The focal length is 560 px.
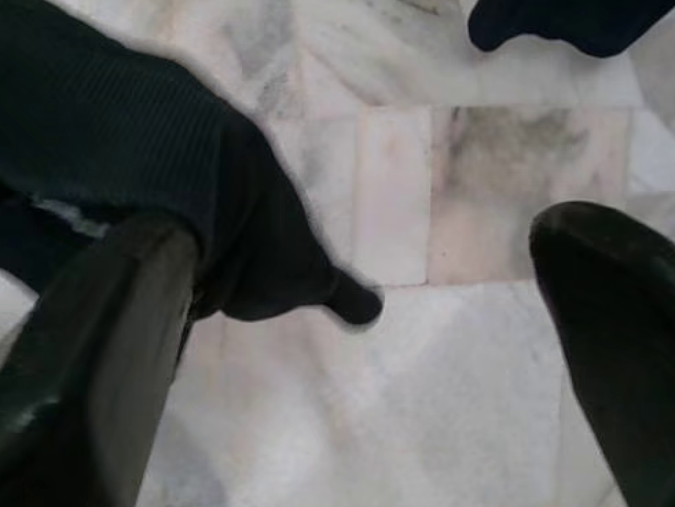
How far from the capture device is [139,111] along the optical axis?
10.8 centimetres

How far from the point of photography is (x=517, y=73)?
0.959 m

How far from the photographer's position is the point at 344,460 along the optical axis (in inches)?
28.37

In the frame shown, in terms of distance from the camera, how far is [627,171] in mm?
932

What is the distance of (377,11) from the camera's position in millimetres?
951

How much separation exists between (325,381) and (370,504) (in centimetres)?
16.2

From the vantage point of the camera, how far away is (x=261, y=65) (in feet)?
2.890

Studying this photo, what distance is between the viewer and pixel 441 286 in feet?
2.678

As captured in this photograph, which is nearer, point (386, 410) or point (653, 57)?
point (386, 410)

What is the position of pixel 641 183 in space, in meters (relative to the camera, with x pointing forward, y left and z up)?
(0.929, -0.496, 0.114)

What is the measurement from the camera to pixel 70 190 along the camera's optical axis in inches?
4.23

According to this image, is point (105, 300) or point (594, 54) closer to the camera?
point (105, 300)

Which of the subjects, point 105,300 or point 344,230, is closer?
point 105,300

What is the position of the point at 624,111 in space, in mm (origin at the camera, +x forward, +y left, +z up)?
(969, -490, 241)

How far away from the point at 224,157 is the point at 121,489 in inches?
2.51

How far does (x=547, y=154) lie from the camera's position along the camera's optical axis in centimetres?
91.7

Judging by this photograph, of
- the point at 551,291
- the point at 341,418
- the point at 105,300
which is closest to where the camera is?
the point at 105,300

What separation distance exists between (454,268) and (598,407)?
0.754 metres

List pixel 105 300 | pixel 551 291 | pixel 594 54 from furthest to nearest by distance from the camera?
pixel 594 54 > pixel 551 291 > pixel 105 300

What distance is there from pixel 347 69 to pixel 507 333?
48.1cm

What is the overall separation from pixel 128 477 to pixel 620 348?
70 millimetres

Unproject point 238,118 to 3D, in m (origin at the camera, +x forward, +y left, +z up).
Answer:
(0.123, 0.022, 0.030)
